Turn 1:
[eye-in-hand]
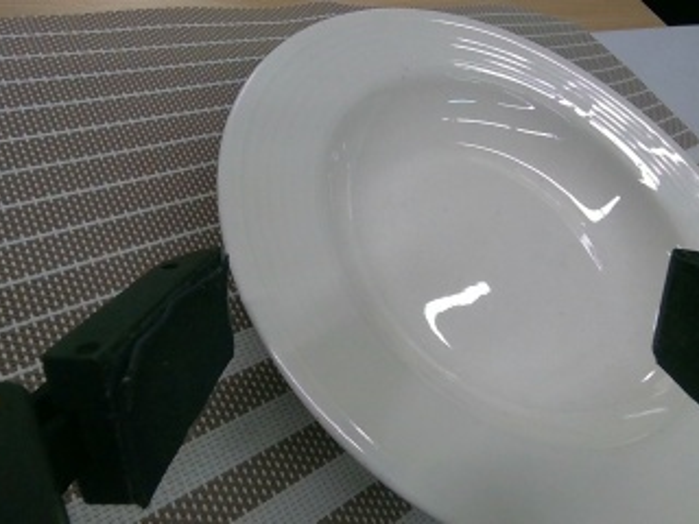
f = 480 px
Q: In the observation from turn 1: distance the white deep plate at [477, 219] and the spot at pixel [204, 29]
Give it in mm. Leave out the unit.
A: 147
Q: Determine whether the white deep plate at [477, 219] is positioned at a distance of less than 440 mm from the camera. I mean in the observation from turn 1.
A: Yes.
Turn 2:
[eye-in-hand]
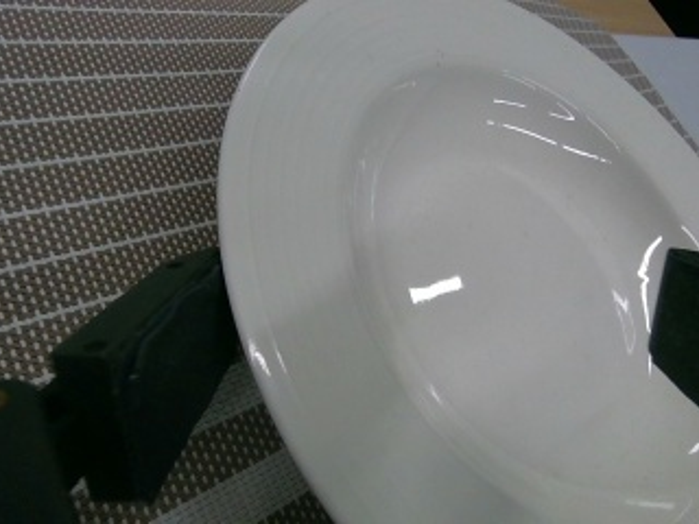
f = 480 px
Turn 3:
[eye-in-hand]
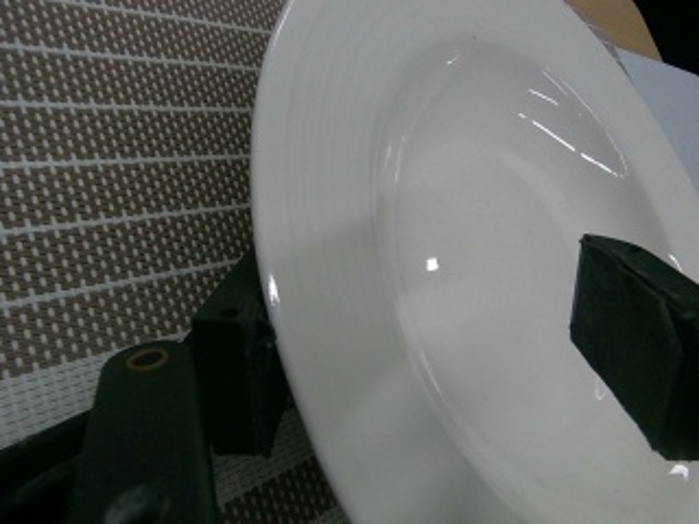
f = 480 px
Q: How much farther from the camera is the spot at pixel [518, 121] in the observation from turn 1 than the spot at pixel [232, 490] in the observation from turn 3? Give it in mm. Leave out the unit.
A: 118
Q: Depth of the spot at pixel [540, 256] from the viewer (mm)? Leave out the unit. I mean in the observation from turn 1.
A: 190
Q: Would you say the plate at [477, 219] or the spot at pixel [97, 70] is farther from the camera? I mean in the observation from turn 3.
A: plate at [477, 219]
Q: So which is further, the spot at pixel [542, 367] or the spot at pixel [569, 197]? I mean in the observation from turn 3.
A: spot at pixel [569, 197]
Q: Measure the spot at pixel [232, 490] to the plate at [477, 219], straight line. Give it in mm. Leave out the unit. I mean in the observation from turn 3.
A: 103
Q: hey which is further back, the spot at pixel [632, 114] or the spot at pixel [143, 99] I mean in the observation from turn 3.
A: spot at pixel [632, 114]
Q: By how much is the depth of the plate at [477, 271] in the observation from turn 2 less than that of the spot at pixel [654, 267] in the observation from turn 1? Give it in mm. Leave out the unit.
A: 33
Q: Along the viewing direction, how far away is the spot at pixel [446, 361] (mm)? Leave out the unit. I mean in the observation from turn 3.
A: 115
